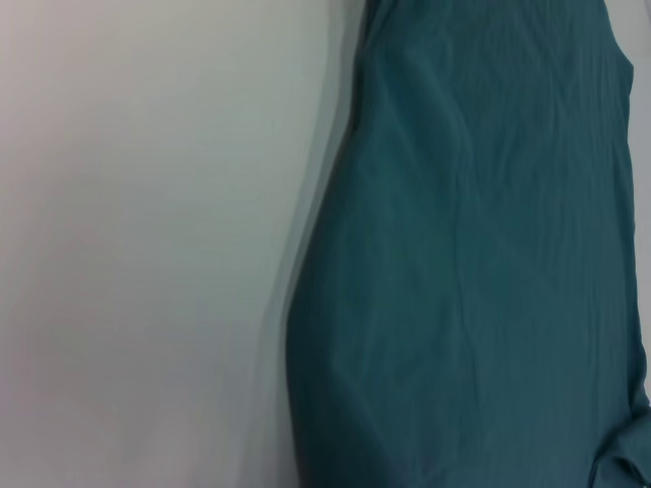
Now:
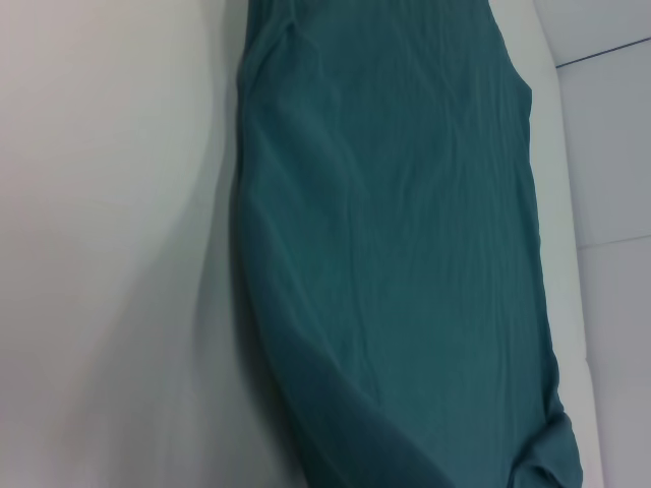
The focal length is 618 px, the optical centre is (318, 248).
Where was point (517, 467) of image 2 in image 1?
[600, 456]
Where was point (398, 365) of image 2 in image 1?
[495, 339]
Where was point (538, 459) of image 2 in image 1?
[622, 450]
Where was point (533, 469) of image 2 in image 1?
[616, 460]
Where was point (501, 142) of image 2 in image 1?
[601, 118]
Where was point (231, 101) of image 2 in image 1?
[352, 46]
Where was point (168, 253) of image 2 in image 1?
[290, 198]
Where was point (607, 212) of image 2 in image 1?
out of view
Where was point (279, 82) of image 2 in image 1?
[402, 29]
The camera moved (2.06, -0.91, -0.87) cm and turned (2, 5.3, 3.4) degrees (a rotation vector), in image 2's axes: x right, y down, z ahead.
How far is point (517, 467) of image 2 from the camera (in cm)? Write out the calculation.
In image 1: (600, 456)
Lens distortion: small
Corrected for the turn = (600, 456) rotated by (-2, -5.3, -3.4) degrees = (548, 457)
Disparity in x = 548 - 517 = 31 px
Pixels from centre = 548 - 318 = 230 px
Depth = (focal length · move right - pixels from centre · move ahead) / disparity = (618 · 2.06 - 230 · (-0.87)) / 31 = (1273.08 - (-200.1)) / 31 = 1473.18 / 31 = 47.5 cm
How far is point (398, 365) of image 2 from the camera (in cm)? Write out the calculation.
In image 1: (495, 339)
Lens distortion: small
Corrected for the turn = (495, 339) rotated by (-2, -5.3, -3.4) degrees = (441, 350)
Disparity in x = 441 - 398 = 43 px
Pixels from centre = 441 - 318 = 123 px
Depth = (focal length · move right - pixels from centre · move ahead) / disparity = (618 · 2.06 - 123 · (-0.87)) / 43 = (1273.08 - (-107.01)) / 43 = 1380.09 / 43 = 32.1 cm
